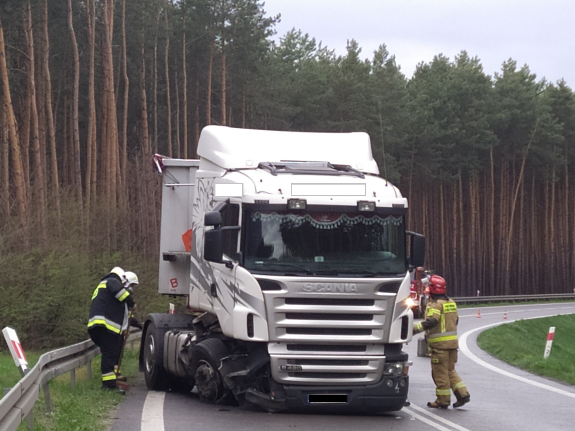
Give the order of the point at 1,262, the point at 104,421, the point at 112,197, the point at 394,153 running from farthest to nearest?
the point at 394,153 → the point at 112,197 → the point at 1,262 → the point at 104,421

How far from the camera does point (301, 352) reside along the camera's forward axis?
40.4ft

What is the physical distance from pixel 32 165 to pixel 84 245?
49.4 feet

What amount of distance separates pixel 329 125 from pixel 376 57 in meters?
18.8

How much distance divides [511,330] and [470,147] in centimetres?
3415

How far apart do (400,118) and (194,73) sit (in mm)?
17078

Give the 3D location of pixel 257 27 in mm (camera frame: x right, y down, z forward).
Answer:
(-1463, -9061, 49929)

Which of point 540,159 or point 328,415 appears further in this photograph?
point 540,159

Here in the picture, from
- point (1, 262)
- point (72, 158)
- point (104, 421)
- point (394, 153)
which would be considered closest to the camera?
point (104, 421)

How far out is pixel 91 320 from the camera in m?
14.9

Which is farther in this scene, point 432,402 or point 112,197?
point 112,197

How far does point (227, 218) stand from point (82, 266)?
14761 millimetres

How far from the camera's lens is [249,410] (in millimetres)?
13304

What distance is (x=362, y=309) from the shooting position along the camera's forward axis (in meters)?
12.4

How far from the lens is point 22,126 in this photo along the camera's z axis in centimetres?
4296

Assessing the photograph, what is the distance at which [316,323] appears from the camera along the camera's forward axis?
40.3 ft

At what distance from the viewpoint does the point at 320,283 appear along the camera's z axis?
12.3 meters

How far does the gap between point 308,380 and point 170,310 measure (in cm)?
605

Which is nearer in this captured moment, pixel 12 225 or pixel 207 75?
pixel 12 225

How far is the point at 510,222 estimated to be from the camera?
77.8 metres

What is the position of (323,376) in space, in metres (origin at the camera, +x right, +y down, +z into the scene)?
(0.43, 1.95, 12.41)

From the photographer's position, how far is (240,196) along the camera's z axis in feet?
42.6

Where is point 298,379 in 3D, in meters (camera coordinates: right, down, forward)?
(0.14, 1.98, 12.28)
